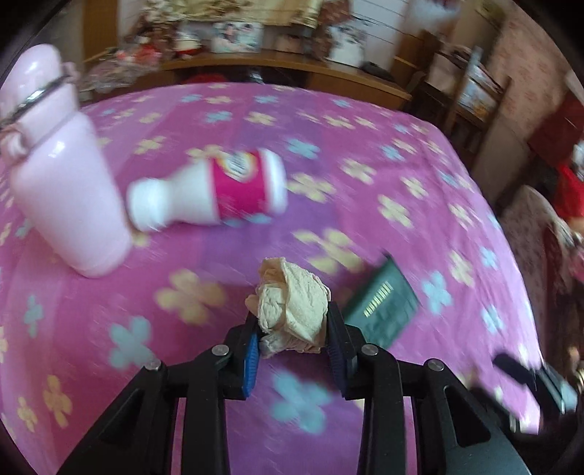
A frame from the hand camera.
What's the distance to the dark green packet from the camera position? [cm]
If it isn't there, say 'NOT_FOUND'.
Approx. 13.1cm
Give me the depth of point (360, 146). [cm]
Approx. 27.3cm
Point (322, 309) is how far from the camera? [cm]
Approx. 10.1cm
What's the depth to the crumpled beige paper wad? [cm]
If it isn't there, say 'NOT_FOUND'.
Approx. 9.1cm
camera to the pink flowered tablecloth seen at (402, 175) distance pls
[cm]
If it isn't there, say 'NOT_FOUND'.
Approx. 25.3cm
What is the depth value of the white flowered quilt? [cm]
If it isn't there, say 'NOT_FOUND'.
NOT_FOUND
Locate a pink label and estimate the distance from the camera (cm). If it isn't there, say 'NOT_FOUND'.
(241, 191), 13.6cm
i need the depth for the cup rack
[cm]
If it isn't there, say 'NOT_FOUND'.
NOT_FOUND
